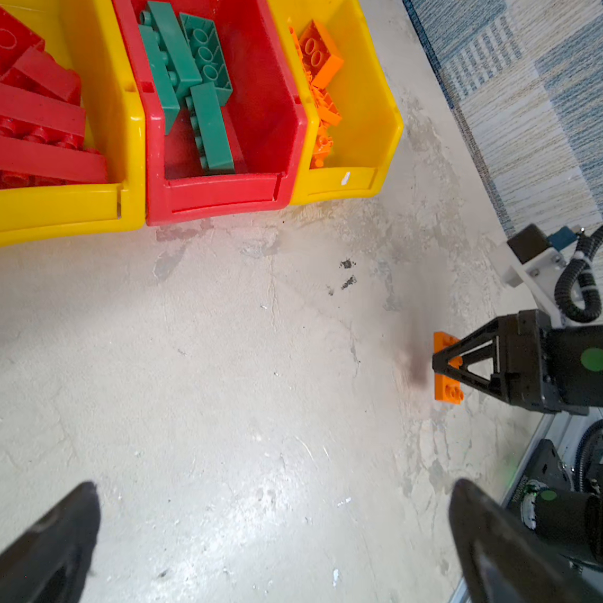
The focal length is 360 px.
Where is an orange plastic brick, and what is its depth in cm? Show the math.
Position in the image: (320, 54)
Endpoints: (304, 30), (331, 79)
Span in pixels = √((331 − 304)² + (79 − 30)²) = 56 px
True span ≈ 5.5 cm
Depth = focal length × true span / span in pixels = 360 × 5.5 / 56 = 35.4 cm
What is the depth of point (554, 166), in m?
0.544
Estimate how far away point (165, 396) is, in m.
0.245
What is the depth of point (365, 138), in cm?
35.8
